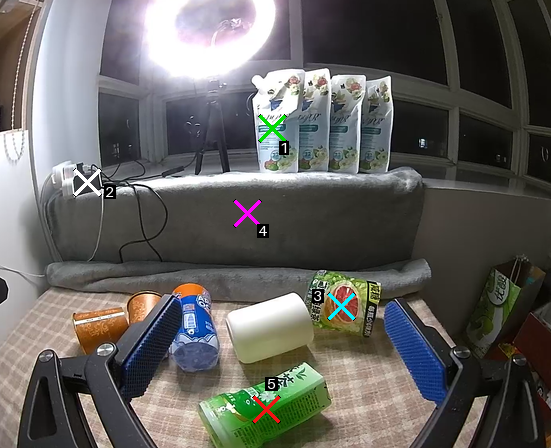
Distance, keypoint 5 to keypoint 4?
About 0.276 m.
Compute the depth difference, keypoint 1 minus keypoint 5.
About 0.287 m.
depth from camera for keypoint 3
About 0.268 m.
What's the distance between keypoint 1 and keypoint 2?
About 0.384 m.
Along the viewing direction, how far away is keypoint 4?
About 0.372 m.
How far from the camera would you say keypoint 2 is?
About 0.378 m.
